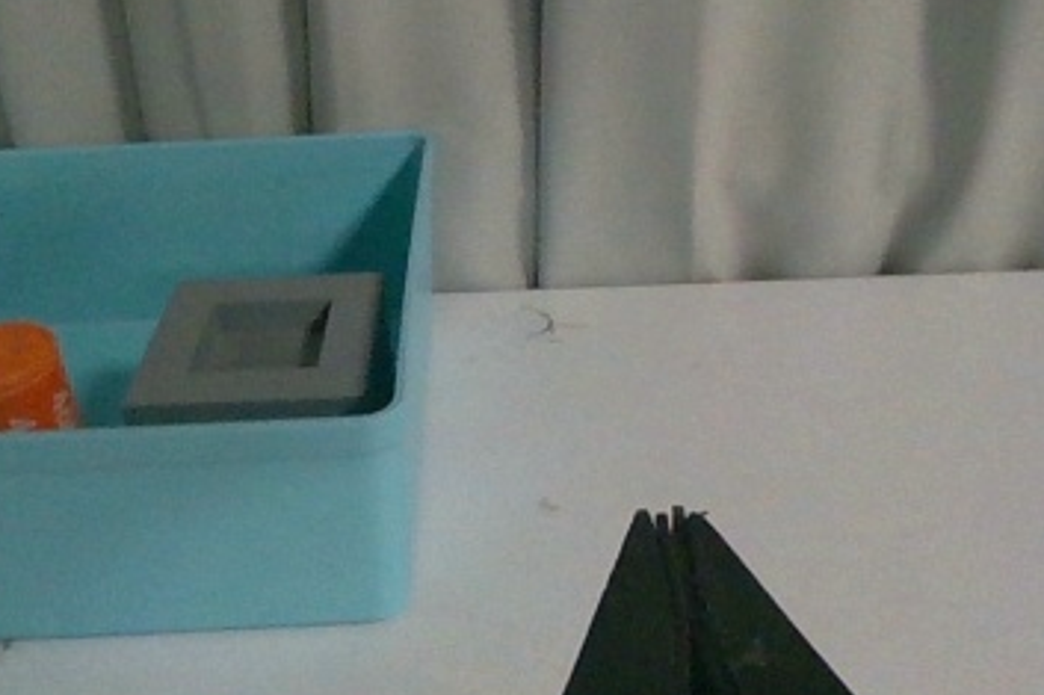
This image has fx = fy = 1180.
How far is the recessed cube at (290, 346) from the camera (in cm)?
46.3
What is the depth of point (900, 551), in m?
0.472
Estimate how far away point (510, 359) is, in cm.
59.4
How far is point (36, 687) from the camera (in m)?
0.426
